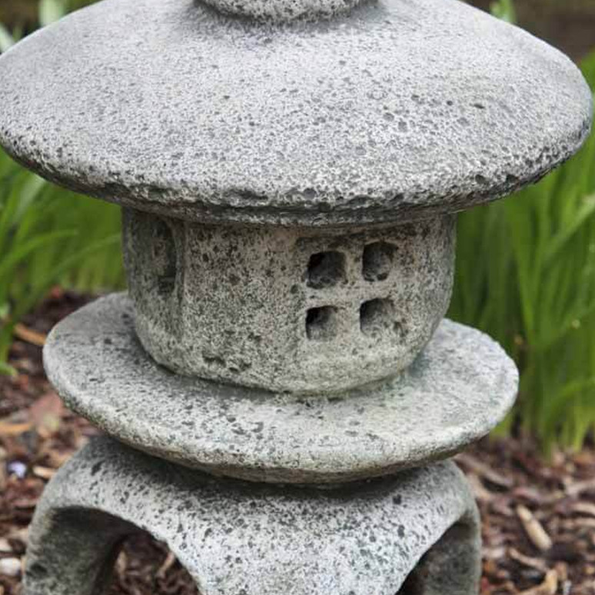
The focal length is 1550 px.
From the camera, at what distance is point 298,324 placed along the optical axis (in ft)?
7.93

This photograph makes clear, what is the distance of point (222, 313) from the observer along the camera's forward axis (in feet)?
7.95

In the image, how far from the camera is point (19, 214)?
3284 mm

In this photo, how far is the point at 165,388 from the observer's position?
2.53 m

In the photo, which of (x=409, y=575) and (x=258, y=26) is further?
(x=409, y=575)

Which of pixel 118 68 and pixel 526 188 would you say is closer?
pixel 118 68

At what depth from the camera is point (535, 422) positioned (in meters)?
3.57

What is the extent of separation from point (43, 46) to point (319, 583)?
95cm

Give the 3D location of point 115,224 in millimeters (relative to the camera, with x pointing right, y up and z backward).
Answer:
(-425, 172, -3631)

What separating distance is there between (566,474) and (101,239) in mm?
1187

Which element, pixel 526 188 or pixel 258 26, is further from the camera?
pixel 526 188

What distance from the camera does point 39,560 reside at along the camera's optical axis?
2.76 meters

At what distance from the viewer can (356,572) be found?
2471mm

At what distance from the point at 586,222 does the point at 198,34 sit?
1.26 meters

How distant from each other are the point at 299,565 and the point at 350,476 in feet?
0.54

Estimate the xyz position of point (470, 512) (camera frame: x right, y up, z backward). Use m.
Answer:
(0.31, -0.38, -2.76)

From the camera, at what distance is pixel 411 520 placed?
2564mm

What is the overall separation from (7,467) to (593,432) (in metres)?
1.39

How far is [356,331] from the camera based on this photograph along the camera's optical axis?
8.11 feet

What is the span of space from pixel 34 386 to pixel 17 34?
82 cm

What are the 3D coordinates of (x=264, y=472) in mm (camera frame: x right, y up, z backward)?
(-52, -274, -2420)
